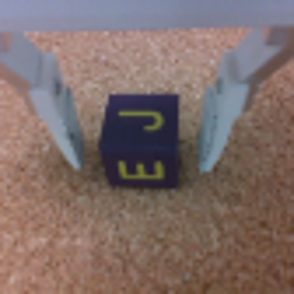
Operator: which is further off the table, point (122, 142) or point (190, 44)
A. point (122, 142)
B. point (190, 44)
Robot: A
